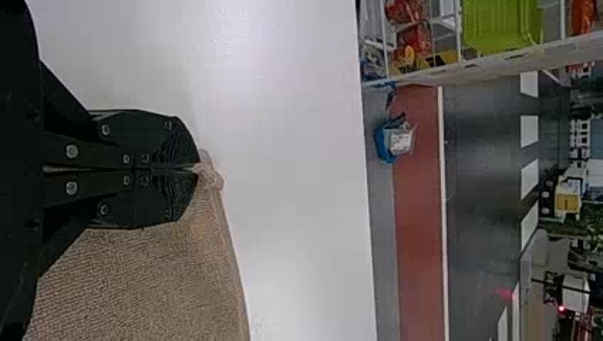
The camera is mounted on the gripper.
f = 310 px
Operator: The spot at [407, 88] from the spot at [181, 90], distance (mm)? Leave out the unit.
Robot: 2264
Operator: Quick one: depth of the spot at [339, 80] (mm)? Leave out the unit.
Robot: 325
Operator: the depth at the spot at [189, 158] (mm)? Leave out the unit.
Robot: 184
Operator: Say whether the spot at [524, 178] is located less than 8200 millimeters from the camera that shot this. True or false?
Robot: True.
Operator: How far off is the spot at [407, 88] from whoever took this picture (mm)? Leave out the unit.
Robot: 2234
Operator: how far away is the spot at [326, 88] from the camera in this shot
I need it in mm. Leave out the unit.
Robot: 310
